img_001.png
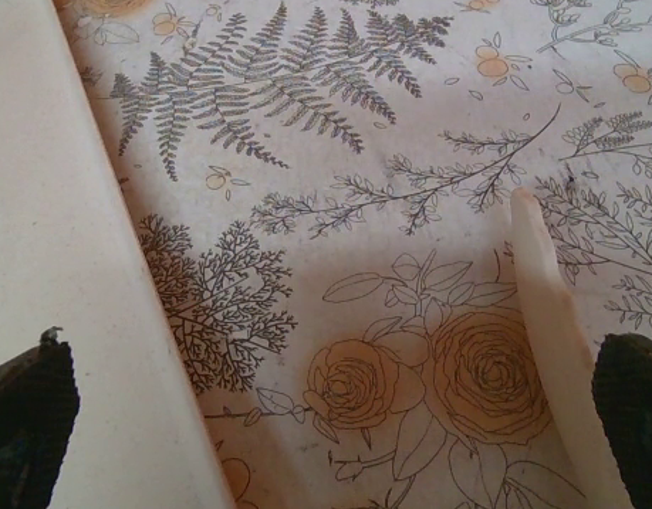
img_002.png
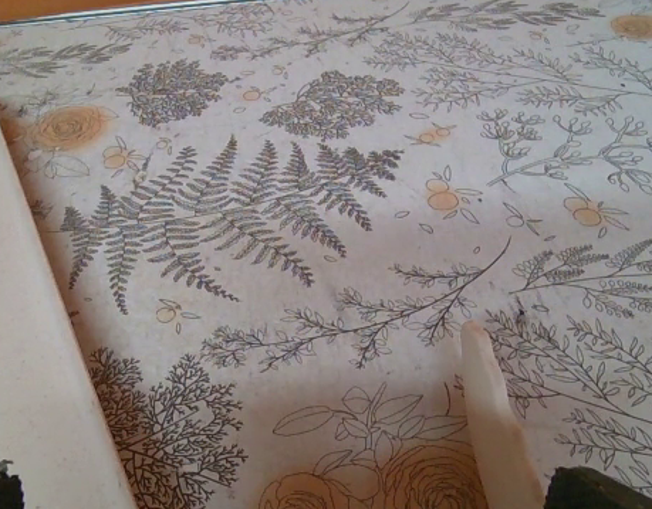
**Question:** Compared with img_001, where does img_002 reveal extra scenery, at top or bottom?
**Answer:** top

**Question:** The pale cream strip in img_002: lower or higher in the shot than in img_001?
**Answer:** lower

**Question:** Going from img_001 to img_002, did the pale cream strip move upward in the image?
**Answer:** no

